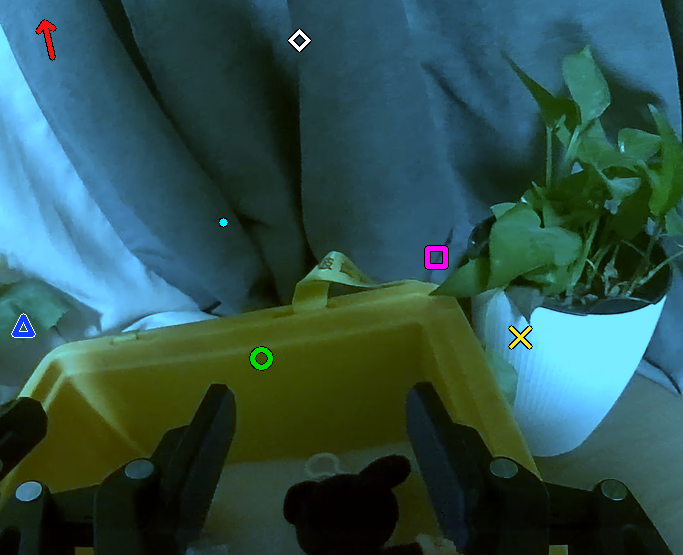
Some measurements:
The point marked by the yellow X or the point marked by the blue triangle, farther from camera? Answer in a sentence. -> Of the point marked by the yellow X and the point marked by the blue triangle, the one with the larger depth is the point marked by the blue triangle.
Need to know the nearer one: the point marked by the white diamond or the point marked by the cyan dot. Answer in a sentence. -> Of the point marked by the white diamond and the point marked by the cyan dot, the camera is closer to the point marked by the white diamond.
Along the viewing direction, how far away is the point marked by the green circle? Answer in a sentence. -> The point marked by the green circle lies at roughly 0.237 m from the camera.
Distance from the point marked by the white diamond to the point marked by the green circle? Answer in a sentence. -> As the crow flies, the point marked by the green circle to the point marked by the white diamond is 0.195 m.
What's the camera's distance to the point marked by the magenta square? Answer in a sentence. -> The camera depth at the point marked by the magenta square is 0.330 m.
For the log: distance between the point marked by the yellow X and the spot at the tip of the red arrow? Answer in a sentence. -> A straight line from the point marked by the yellow X to the spot at the tip of the red arrow would be 0.376 m long.
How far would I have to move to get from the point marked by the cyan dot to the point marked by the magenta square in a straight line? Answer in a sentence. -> Between the point marked by the cyan dot and the point marked by the magenta square, the distance is 0.180 m.
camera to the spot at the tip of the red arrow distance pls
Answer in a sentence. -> The estimated depth of the spot at the tip of the red arrow from the camera is 0.179 m.
